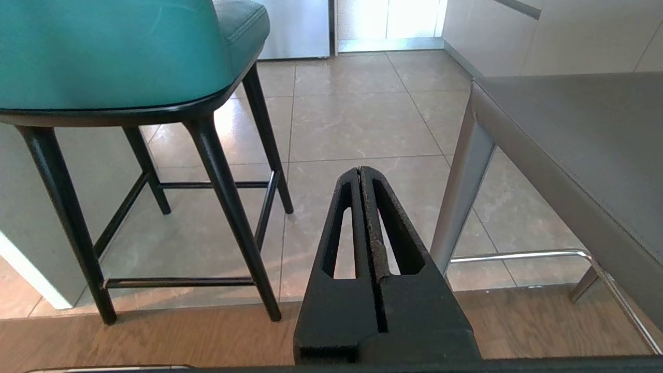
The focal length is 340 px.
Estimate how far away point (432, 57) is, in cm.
218.5
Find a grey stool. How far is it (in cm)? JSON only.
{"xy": [575, 135], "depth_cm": 33.9}
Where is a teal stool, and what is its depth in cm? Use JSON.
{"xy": [119, 51], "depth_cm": 38.7}
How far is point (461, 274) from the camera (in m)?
0.905
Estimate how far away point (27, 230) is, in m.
0.714
